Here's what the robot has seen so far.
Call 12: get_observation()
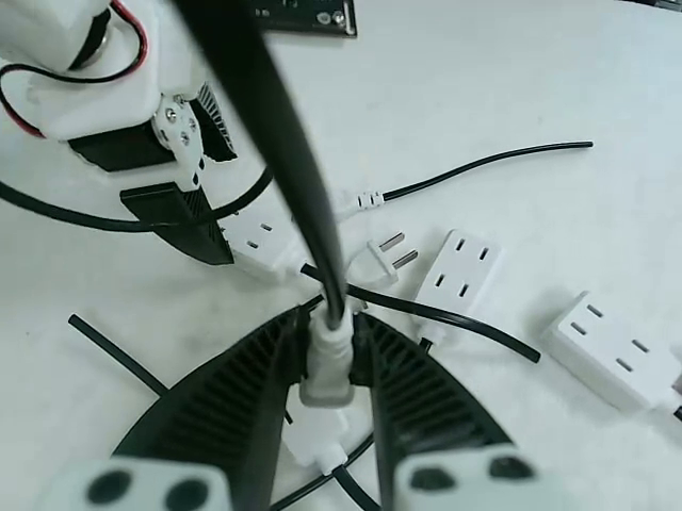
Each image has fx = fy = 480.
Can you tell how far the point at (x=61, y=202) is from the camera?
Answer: 30.0 cm
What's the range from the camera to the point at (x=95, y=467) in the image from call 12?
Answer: 7.4 cm
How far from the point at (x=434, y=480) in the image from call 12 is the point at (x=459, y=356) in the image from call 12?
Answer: 16.1 cm
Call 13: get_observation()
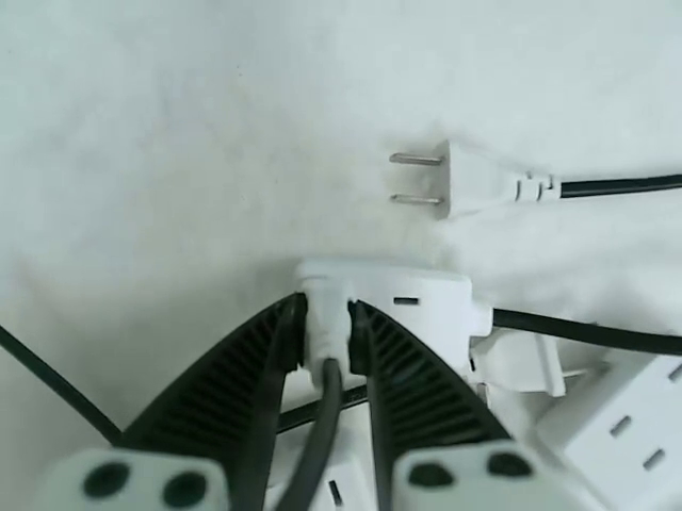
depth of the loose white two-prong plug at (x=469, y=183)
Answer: 16.0 cm
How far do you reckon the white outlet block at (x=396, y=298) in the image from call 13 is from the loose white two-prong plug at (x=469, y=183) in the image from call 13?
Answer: 4.7 cm
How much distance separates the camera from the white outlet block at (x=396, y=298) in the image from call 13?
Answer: 14.5 cm
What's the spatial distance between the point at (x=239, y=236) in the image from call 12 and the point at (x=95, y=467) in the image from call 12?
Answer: 17.6 cm
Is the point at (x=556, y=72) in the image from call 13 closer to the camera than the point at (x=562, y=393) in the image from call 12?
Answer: Yes
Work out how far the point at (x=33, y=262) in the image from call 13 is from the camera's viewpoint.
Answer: 15.7 cm
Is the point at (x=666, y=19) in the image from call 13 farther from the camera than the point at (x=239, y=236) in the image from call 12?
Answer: No
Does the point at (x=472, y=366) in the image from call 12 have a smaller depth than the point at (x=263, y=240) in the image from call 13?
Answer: No
